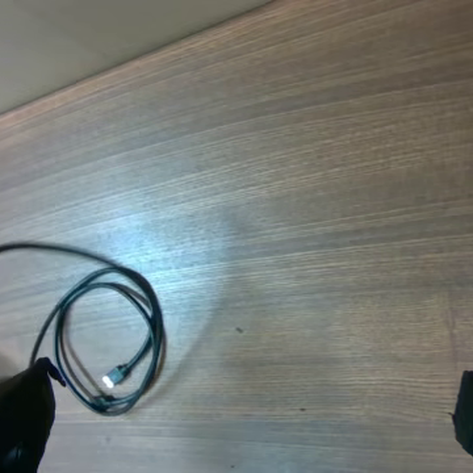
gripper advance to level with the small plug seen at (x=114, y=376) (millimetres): 281
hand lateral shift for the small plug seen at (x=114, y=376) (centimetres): left by 15.9
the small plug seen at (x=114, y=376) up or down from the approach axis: down
